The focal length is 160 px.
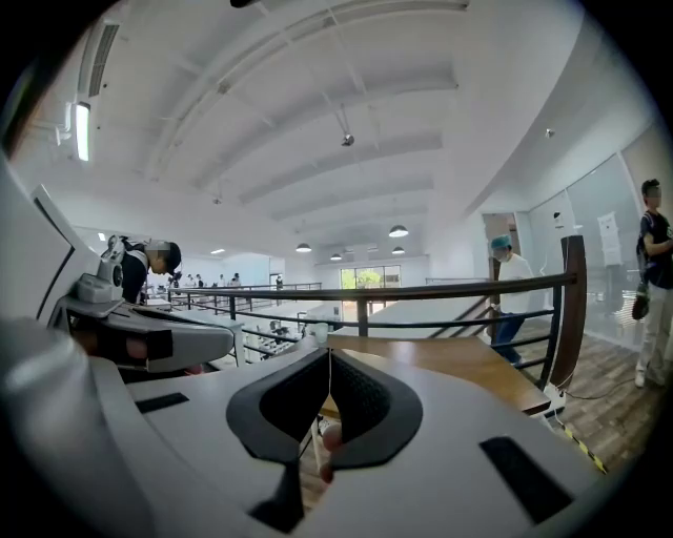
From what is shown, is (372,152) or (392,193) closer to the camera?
(372,152)

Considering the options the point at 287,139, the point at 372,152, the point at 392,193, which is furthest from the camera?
the point at 392,193

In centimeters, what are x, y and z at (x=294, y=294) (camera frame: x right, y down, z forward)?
(-29.4, 18.6, 122.2)

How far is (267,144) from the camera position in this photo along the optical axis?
2484 millimetres

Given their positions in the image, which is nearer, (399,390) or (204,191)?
(399,390)

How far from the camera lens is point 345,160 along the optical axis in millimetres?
3156

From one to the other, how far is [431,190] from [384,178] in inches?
61.46

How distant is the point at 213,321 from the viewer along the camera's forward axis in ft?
4.065

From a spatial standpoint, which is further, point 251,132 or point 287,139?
point 287,139

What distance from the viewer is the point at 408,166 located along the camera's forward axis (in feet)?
10.574

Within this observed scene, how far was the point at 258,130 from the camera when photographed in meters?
2.131

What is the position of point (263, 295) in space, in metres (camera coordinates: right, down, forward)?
(-0.617, 0.221, 1.350)

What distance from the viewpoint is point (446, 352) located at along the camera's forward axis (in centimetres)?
60.0

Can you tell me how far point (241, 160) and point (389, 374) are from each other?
4.082 meters

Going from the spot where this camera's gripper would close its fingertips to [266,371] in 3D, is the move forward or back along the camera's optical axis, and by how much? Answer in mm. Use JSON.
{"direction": "back", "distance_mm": 37}

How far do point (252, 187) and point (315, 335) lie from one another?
428.5cm

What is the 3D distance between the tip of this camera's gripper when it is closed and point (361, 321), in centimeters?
97.2

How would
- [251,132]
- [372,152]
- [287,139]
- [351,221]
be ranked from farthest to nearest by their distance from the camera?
1. [351,221]
2. [372,152]
3. [287,139]
4. [251,132]

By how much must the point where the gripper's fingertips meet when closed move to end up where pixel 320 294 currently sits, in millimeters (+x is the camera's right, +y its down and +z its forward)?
(-82, 118, 1031)

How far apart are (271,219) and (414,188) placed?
4.631m

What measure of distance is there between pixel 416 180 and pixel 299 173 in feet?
10.006

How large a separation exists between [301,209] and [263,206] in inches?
46.42

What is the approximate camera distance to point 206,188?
3.176m

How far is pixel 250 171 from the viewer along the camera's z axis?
3.113m

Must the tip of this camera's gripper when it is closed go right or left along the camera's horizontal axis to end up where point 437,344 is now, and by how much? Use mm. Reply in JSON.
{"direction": "right", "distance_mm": 558}

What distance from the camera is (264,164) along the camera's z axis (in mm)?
2999

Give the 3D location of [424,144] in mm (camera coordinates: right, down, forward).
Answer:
(1951, -2698, 2586)
